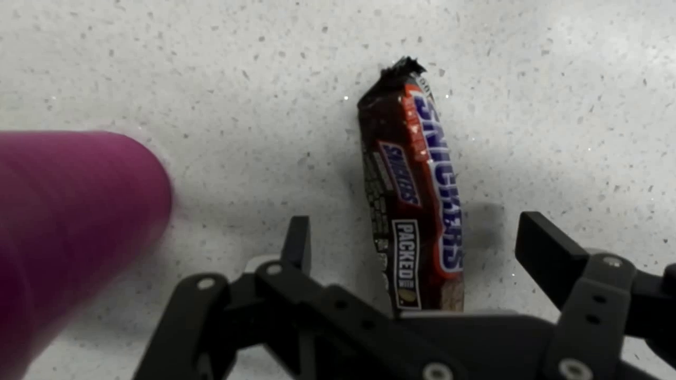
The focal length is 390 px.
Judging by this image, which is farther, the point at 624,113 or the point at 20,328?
the point at 624,113

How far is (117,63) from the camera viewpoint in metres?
0.17

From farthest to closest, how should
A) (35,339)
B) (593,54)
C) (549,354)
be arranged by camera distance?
1. (593,54)
2. (35,339)
3. (549,354)

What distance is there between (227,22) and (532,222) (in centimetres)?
14.5

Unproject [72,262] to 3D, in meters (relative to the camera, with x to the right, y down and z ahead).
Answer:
(-0.076, 0.022, 0.109)

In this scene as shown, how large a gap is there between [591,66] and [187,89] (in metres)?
0.17

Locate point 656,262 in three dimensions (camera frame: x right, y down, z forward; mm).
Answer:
(139, 34, 170)

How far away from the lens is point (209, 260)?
0.608 feet

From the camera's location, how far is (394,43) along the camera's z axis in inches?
6.12

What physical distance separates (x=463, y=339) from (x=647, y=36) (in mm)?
144

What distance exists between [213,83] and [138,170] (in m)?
0.05

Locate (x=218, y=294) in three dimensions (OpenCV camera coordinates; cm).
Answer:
(-3.2, 2.9, 10.1)

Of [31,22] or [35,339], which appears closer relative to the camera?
[35,339]

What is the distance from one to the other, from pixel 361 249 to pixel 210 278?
84 millimetres

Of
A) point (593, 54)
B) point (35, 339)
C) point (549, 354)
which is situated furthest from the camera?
point (593, 54)

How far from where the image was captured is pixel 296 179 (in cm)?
17.2

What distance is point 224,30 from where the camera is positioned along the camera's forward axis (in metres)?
0.16

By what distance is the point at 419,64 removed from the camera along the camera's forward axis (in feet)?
0.48

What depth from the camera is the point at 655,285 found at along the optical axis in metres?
0.11

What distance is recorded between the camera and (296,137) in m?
0.17

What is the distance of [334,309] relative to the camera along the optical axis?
0.287ft

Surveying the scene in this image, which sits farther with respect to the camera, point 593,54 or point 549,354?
point 593,54

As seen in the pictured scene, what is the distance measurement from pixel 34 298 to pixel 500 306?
0.17 m
